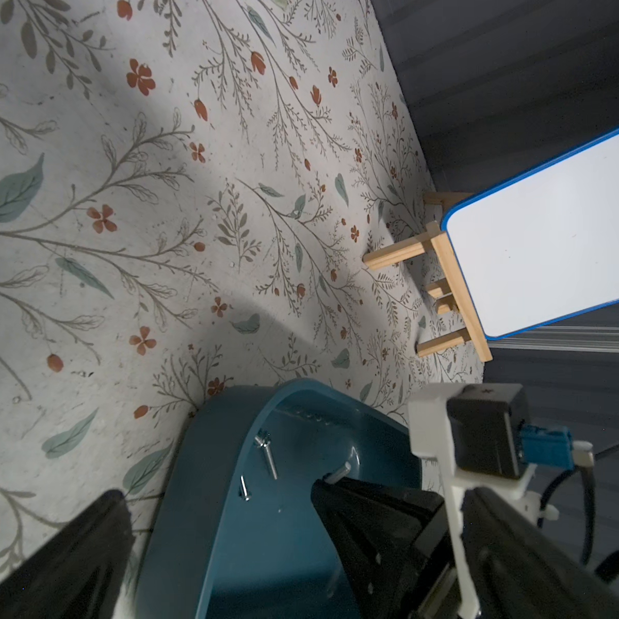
Is the easel to your left, gripper-wise?
Answer:
Nope
Could you estimate how far the easel is from the camera? (Unit: centimeters)
Answer:
39.0
